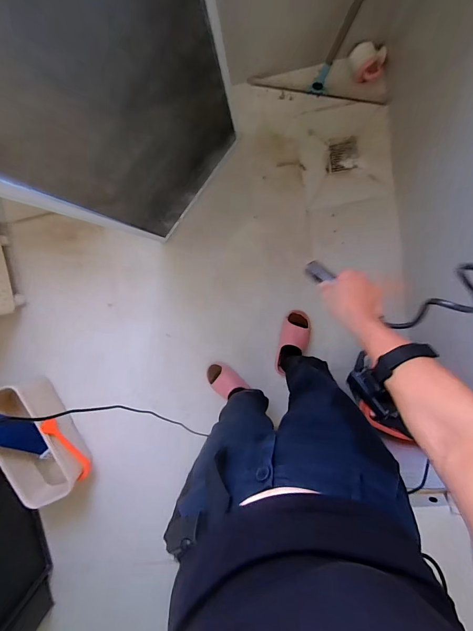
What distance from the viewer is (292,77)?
1.099 meters

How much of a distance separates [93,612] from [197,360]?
45.46 inches

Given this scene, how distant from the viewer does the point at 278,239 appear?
1.185m

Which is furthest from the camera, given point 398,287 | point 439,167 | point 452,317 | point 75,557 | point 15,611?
point 75,557

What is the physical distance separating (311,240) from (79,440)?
4.296 feet

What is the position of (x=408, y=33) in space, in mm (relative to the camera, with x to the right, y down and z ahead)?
(544, -894, 989)

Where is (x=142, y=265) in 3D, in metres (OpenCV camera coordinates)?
(-0.389, -0.205, 1.285)

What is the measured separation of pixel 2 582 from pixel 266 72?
2026 mm

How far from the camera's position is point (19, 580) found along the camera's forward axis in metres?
1.201

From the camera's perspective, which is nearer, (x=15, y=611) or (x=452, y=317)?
(x=452, y=317)

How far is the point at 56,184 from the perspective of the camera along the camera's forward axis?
58.9 centimetres

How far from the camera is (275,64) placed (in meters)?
1.078

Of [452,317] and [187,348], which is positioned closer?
[452,317]

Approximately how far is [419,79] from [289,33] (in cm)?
44.2

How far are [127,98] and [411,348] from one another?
620mm

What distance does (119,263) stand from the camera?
1.293 metres

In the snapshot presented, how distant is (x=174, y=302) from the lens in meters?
1.300

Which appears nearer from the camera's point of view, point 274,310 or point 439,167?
point 439,167

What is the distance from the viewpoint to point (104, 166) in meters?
0.649

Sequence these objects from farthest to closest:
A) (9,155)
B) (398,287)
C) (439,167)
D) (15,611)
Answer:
1. (15,611)
2. (398,287)
3. (439,167)
4. (9,155)

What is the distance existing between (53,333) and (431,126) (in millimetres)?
1556

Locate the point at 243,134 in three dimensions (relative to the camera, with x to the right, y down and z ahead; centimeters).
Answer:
(2.6, -66.9, 115.2)

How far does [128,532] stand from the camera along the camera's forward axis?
1330 millimetres
